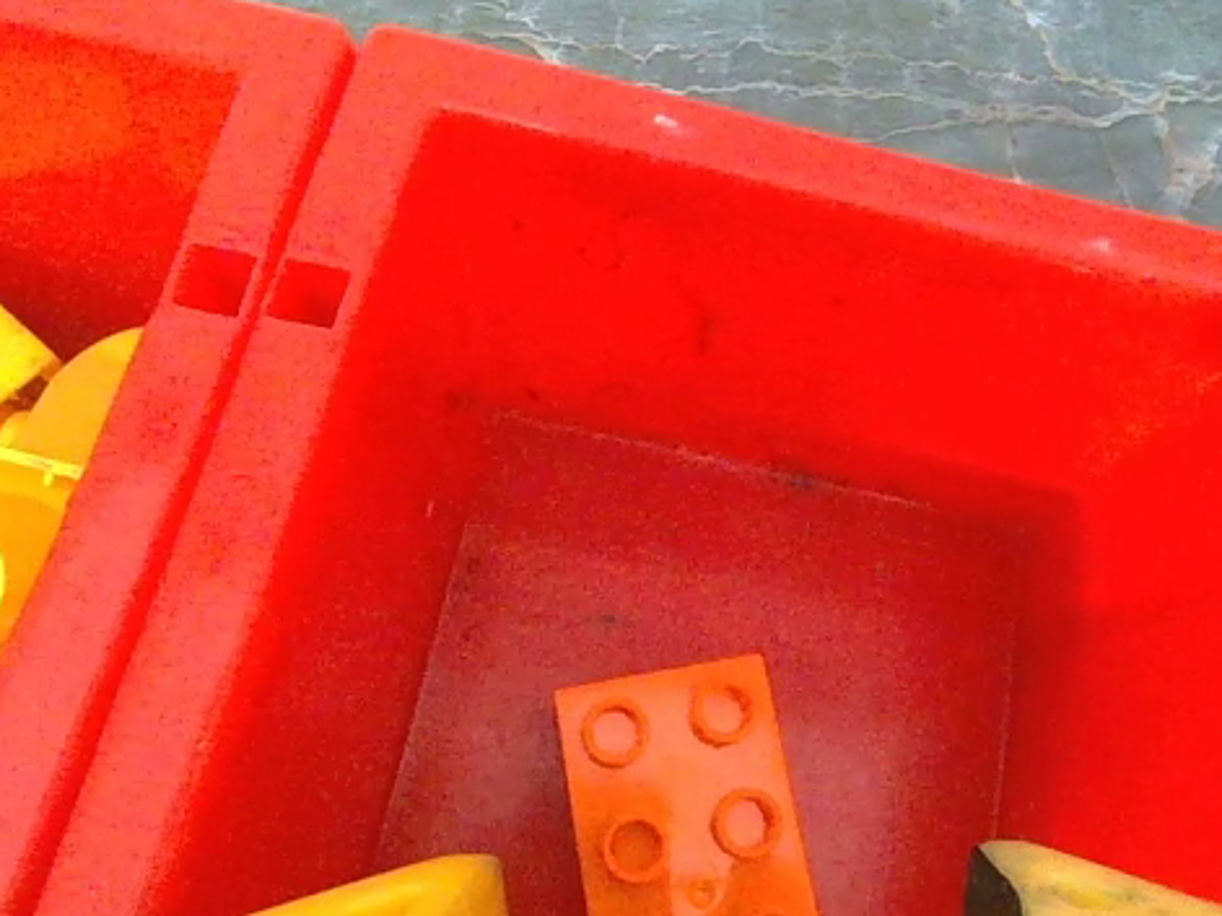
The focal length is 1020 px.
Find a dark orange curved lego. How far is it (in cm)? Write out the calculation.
Location: (686, 818)
Edge pixels: (582, 865), (798, 822)
Size in pixels = √((798 − 582)² + (865 − 822)²) = 220 px
Real size ≈ 3.0 cm
Depth = focal length × real size / size in pixels = 1020 × 3.0 / 220 = 13.9 cm
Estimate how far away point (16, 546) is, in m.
0.111
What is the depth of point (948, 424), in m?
0.152
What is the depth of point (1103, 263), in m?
0.114
